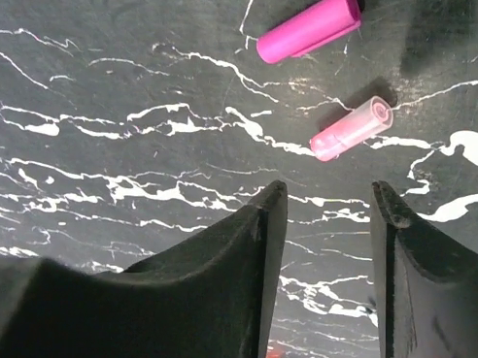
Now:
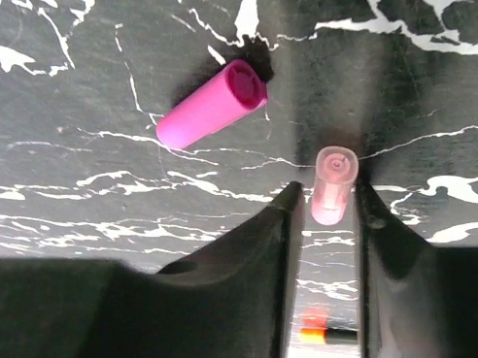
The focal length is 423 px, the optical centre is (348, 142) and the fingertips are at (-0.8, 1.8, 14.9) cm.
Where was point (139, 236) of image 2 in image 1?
[147, 198]
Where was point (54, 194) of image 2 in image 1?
[94, 130]
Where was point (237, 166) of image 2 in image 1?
[294, 105]
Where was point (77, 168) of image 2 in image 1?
[140, 96]
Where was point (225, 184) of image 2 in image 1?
[272, 128]
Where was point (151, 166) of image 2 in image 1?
[214, 99]
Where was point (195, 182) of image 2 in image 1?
[245, 123]
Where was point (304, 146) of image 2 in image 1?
[362, 86]
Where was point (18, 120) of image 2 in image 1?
[122, 32]
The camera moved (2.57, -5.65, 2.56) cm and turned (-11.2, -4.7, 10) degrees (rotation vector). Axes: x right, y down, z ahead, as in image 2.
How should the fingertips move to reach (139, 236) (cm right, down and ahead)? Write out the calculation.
Match in image 1: (147, 198)
Lens distortion: small
Without the rotation = (147, 198) rotated by (11.2, 4.7, -10) degrees = (195, 144)
Parallax in y = 144 - 236 = -92 px
Pixels from centre = 144 - 142 = 2 px
Depth = (focal length * move down - pixels from centre * move ahead) / parallax = (423 * (-5.65) - 2 * 2.56) / (-92) = (-2389.95 - 5.12) / (-92) = -2395.07 / (-92) = 26.0 cm
Right of the camera = (x - centre x) * depth / focal length = (139 - 348) * 26.0 / 423 = -12.8 cm
Down from the camera = (y - centre y) * depth / focal length = (236 - 142) * 26.0 / 423 = 5.8 cm
Offset = (right, down, depth) - fingertips = (-12.8, 5.8, 26.0) - (-0.8, 1.8, 14.9) = (-12.0, 4.0, 11.1) cm
Between the fingers? no
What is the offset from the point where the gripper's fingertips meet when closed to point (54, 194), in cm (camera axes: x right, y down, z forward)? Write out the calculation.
Match in image 1: (94, 130)
Lens distortion: small
Without the rotation = (94, 130) rotated by (11.2, 4.7, -10) degrees = (130, 89)
Parallax in y = 89 - 194 = -105 px
Pixels from centre = 89 - 142 = -53 px
Depth = (focal length * move down - pixels from centre * move ahead) / parallax = (423 * (-5.65) - (-53) * 2.56) / (-105) = (-2389.95 - (-135.68)) / (-105) = -2254.27 / (-105) = 21.5 cm
Right of the camera: about -15.2 cm
Down from the camera: about 2.7 cm
Offset = (right, down, depth) - fingertips = (-15.2, 2.7, 21.5) - (-0.8, 1.8, 14.9) = (-14.4, 0.9, 6.6) cm
Between the fingers? no
